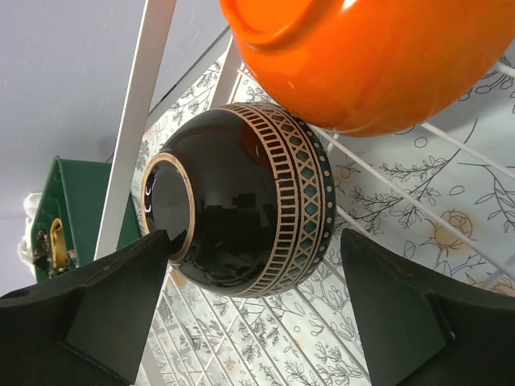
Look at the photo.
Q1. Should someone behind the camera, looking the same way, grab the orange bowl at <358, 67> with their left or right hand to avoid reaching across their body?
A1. right

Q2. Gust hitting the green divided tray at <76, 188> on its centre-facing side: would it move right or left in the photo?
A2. left

